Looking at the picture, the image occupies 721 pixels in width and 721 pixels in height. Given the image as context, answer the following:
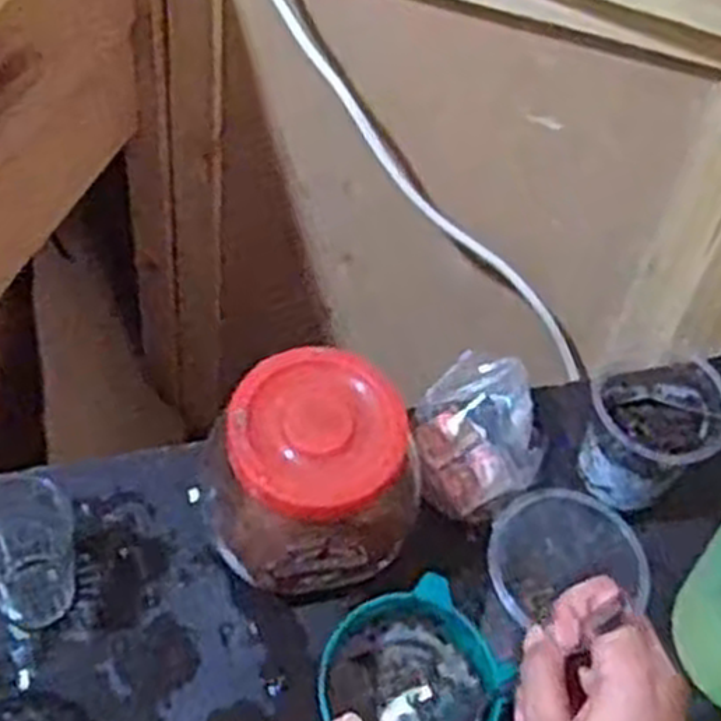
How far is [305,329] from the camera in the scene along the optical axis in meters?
1.24

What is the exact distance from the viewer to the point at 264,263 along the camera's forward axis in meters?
1.18

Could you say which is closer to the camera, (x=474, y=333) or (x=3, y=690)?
(x=3, y=690)

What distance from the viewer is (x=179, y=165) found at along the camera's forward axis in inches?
42.77

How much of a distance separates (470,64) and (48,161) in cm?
37.3

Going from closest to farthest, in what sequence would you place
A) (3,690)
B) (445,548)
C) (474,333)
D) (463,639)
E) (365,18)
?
(463,639) → (3,690) → (445,548) → (365,18) → (474,333)

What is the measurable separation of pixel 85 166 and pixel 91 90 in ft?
0.31

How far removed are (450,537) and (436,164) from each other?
38.3cm

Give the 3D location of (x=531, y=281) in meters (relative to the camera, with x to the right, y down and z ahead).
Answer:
(0.164, -0.078, 1.027)

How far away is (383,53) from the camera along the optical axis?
0.92m

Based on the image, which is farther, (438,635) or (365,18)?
(365,18)

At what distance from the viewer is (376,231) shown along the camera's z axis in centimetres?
107.4

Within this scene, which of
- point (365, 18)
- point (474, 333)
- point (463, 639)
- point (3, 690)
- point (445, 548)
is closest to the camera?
point (463, 639)

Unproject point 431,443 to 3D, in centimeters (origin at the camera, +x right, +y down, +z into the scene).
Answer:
(4.9, 5.5, 76.3)

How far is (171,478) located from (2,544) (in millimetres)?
127

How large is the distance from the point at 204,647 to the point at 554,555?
0.747ft

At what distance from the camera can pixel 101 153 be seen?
100.8 centimetres

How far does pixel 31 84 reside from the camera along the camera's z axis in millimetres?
810

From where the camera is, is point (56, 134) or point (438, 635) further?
point (56, 134)

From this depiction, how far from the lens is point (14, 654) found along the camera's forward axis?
682mm

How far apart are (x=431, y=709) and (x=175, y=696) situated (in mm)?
197

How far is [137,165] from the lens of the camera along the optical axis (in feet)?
3.60

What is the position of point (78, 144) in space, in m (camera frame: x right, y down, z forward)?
(-0.255, -0.196, 0.952)
